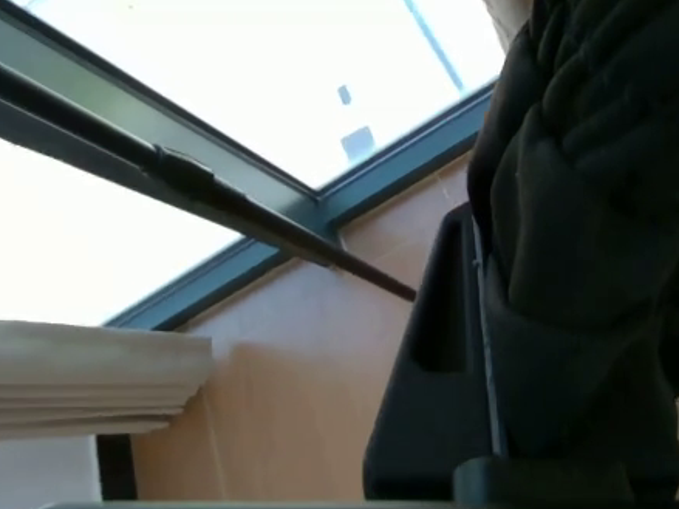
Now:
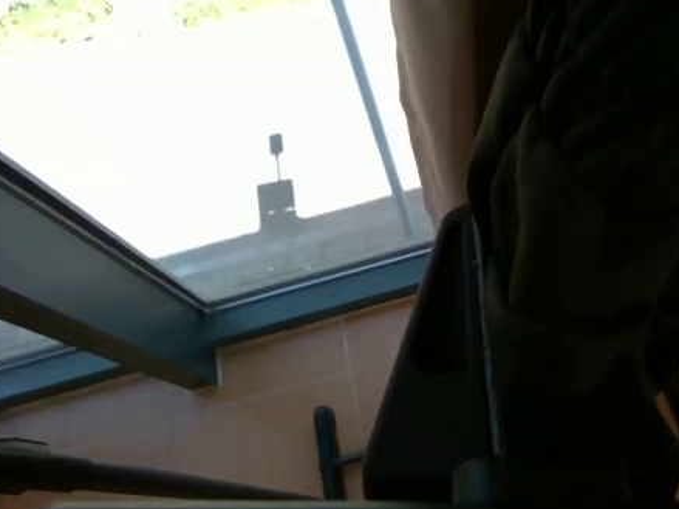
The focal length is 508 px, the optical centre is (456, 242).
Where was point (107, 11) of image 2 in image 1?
out of view
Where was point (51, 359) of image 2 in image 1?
[211, 271]
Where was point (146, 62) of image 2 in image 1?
out of view
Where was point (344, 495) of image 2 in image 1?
hidden
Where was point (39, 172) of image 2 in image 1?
[142, 78]
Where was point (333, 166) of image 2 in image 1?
[383, 9]
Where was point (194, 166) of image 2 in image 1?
[261, 40]
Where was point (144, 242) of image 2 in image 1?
[245, 134]
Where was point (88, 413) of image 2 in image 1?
[253, 308]
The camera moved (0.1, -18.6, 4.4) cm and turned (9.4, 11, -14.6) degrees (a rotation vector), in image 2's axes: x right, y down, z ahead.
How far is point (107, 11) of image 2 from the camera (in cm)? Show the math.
Same point in image 1: out of view, so can't triangulate
Depth ≈ 56.7 cm
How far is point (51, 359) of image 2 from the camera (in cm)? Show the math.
Same point in image 1: (211, 271)
Lens distortion: too large to triangulate
Depth ≈ 116.2 cm
